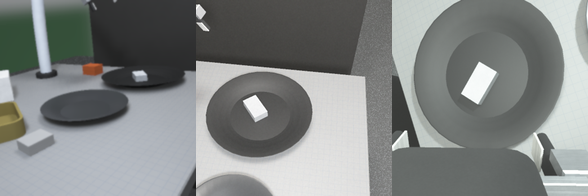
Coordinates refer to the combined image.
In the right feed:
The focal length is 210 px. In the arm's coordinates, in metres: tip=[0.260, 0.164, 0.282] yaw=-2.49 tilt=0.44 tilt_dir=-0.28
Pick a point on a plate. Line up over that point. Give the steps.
Plate: pixel (501, 48)
Where the gripper would land: (516, 125)
Error right in the picture ≈ -0.030 m
Error up in the picture ≈ 0.135 m
Picture right, in the arm's axes = (cos(yaw), sin(yaw)) = (cos(-2.49), sin(-2.49)) = (-0.795, -0.606)
Picture up, in the arm's axes = (-sin(yaw), cos(yaw)) = (0.606, -0.795)
Move = error right * picture right + error up * picture up = -0.030 * (-0.795, -0.606) + 0.135 * (0.606, -0.795) = (0.106, -0.089) m
Target = tip + move = (0.260, 0.164) + (0.106, -0.089) = (0.366, 0.075) m
Distance to move = sqrt(0.106^2 + (-0.089)^2) = 0.138 m
Lined up already (within 0.02 m)? 0.138 >= 0.02, so no
